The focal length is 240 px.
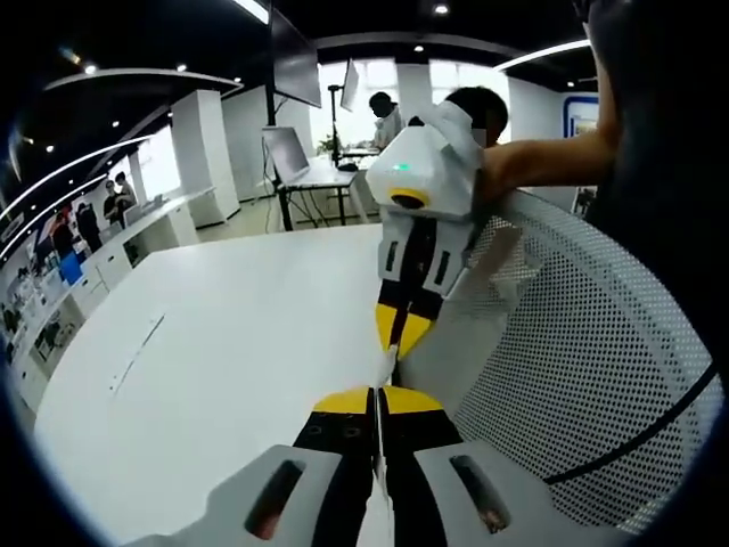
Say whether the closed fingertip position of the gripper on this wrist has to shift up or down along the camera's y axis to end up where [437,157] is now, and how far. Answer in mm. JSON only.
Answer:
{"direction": "up", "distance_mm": 115}

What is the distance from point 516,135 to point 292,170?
157.94 inches

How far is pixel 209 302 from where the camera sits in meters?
0.502

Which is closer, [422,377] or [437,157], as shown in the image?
[437,157]

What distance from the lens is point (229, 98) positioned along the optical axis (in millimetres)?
3282

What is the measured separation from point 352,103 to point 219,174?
334.7cm

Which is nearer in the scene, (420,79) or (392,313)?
(392,313)

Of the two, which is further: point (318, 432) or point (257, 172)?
point (257, 172)

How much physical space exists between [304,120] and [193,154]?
2146 millimetres

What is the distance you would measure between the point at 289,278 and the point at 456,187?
1.664ft

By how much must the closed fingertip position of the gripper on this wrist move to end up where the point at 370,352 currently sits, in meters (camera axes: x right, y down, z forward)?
(0.001, 0.073, 0.242)

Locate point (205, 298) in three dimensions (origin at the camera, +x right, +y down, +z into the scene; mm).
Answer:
(-432, 61, 519)

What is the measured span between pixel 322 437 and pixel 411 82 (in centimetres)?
452.0

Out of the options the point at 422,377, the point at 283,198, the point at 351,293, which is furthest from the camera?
the point at 283,198

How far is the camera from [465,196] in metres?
0.126

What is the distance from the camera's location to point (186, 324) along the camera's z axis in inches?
17.06

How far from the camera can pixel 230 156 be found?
3.940 m

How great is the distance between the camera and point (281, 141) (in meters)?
0.832

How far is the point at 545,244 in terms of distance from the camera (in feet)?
0.566

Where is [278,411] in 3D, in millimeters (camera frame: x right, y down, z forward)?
(-130, 192, 279)

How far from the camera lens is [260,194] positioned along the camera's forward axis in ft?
14.637

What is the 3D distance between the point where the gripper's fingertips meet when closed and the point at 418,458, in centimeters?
7.6

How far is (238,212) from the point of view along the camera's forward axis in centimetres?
416.5

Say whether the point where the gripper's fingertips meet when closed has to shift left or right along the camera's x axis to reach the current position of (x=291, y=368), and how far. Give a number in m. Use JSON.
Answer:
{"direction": "left", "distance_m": 0.125}

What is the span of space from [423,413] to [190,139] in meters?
4.900

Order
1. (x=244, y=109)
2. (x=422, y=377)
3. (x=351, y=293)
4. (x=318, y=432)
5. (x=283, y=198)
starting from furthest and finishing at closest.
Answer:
(x=244, y=109)
(x=283, y=198)
(x=351, y=293)
(x=422, y=377)
(x=318, y=432)

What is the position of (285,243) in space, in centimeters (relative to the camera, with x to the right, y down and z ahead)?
(-27.9, -10.1, 74.2)
